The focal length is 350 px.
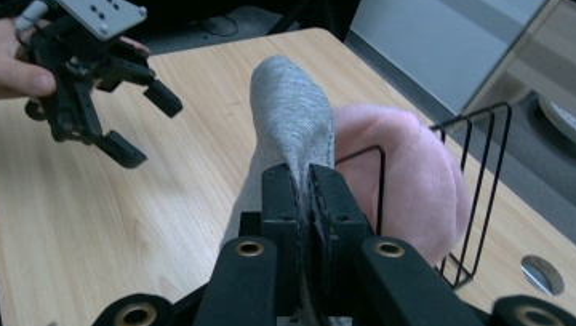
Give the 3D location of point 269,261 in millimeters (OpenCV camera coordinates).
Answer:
(-4, 19, 67)

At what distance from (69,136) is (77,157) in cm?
14.6

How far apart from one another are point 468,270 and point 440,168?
23.0 centimetres

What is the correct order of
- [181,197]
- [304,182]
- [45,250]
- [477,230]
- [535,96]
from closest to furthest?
1. [304,182]
2. [45,250]
3. [181,197]
4. [477,230]
5. [535,96]

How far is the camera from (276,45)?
0.632 meters

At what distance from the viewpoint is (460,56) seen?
1426 mm

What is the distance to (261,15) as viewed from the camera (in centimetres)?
180.7

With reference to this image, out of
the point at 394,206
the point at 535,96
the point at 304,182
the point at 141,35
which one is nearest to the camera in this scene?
the point at 304,182

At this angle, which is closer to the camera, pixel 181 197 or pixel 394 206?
pixel 394 206

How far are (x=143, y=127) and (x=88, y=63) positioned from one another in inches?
6.55

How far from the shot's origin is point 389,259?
0.226 ft

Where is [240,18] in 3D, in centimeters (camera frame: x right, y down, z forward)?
(-23.9, -72.6, 174.5)

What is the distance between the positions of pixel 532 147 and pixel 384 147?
165.7 cm

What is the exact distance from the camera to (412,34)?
156.8cm

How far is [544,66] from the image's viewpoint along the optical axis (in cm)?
123.6

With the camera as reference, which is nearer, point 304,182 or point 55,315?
point 304,182

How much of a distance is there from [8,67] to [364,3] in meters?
1.733

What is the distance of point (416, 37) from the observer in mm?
1555

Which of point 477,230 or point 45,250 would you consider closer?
point 45,250

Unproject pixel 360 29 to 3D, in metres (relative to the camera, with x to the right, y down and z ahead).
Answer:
(0.365, -0.674, 1.789)

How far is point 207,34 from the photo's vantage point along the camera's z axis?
1.599 m

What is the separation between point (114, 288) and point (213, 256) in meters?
0.095

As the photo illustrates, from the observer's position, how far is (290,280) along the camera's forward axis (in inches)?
3.12
